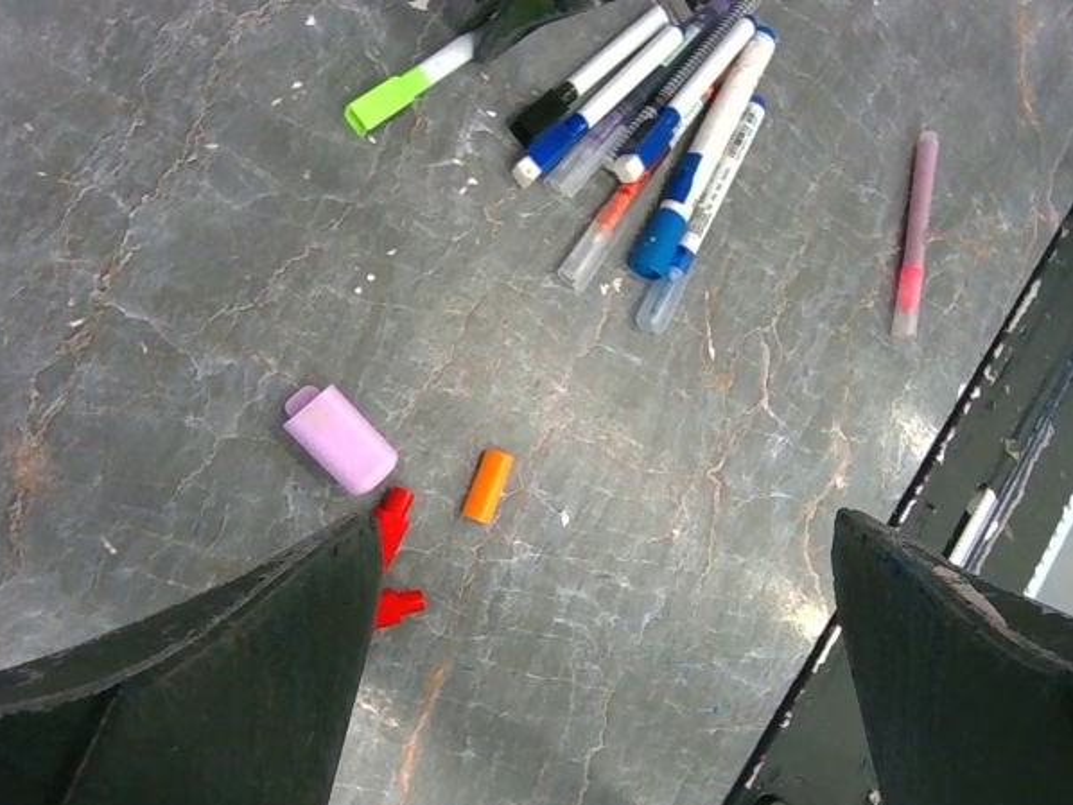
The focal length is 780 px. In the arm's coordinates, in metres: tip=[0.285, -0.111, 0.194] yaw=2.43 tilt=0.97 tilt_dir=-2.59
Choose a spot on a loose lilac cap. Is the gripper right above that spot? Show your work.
Loose lilac cap: pixel (341, 440)
Spot straight below the gripper: (423, 485)
Error right in the image ≈ -0.033 m
Error up in the image ≈ 0.019 m
Image right, in the arm's axes = (cos(yaw), sin(yaw)) = (cos(2.43), sin(2.43)) = (-0.757, 0.653)
Image up, in the arm's axes = (-sin(yaw), cos(yaw)) = (-0.653, -0.757)
Move = error right × image right + error up × image up = -0.033 × (-0.757, 0.653) + 0.019 × (-0.653, -0.757) = (0.013, -0.036) m
Target = tip + move = (0.285, -0.111) + (0.013, -0.036) = (0.298, -0.147) m
Distance to move = √(0.013² + (-0.036)²) = 0.038 m
Lined up (within 0.02 m)? 0.038 ≥ 0.02, so no
